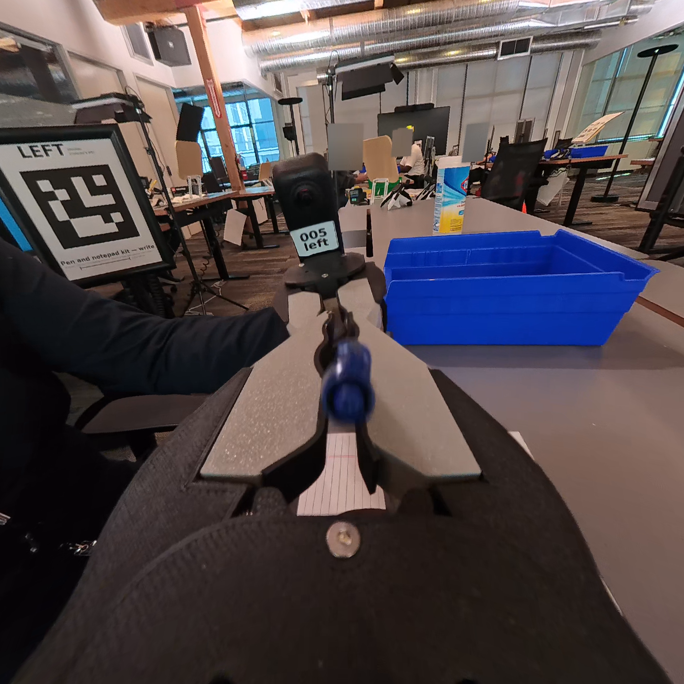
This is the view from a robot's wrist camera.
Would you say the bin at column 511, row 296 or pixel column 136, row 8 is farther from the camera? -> pixel column 136, row 8
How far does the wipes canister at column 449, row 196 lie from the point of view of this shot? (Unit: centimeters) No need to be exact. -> 81 cm
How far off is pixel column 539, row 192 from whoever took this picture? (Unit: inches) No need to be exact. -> 173 in
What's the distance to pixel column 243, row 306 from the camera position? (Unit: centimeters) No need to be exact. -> 249 cm
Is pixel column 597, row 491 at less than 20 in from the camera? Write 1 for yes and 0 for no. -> 1
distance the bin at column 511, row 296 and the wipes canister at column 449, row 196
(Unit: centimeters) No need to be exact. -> 60 cm
